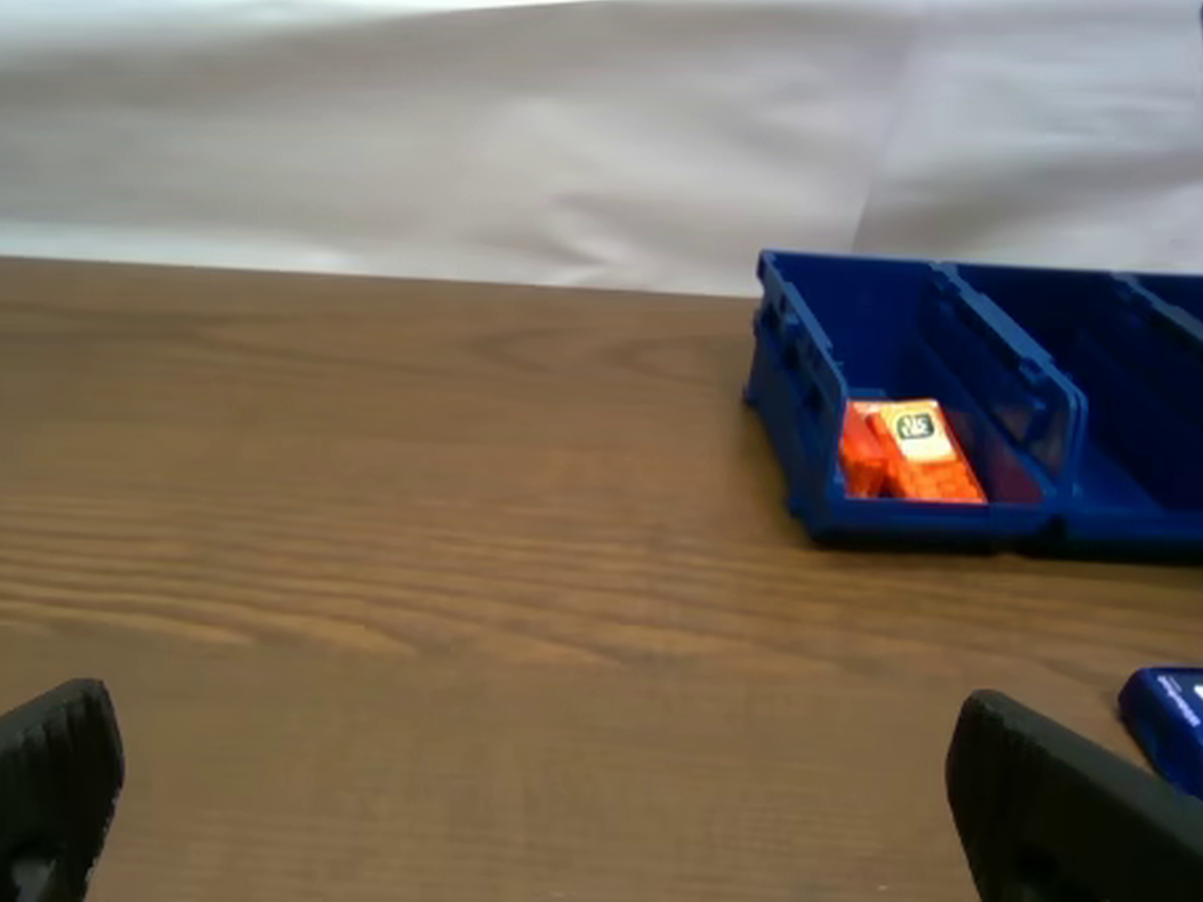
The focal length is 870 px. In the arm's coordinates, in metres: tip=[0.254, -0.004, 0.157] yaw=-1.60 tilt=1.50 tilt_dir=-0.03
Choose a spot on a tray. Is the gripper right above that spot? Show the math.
Tray: pixel (789, 397)
Going straight down, the gripper lands: below the picture
Error right in the picture ≈ 0.117 m
Error up in the picture ≈ 0.304 m
Picture right, in the arm's axes = (cos(yaw), sin(yaw)) = (cos(-1.60), sin(-1.60)) = (-0.029, -1.000)
Picture up, in the arm's axes = (-sin(yaw), cos(yaw)) = (1.000, -0.029)
Move = error right × picture right + error up × picture up = 0.117 × (-0.029, -1.000) + 0.304 × (1.000, -0.029) = (0.301, -0.126) m
New position = tip + move = (0.254, -0.004) + (0.301, -0.126) = (0.555, -0.130) m
Length of the move = √(0.301² + (-0.126)²) = 0.326 m
Lined up (within 0.02 m)? 0.326 ≥ 0.02, so no
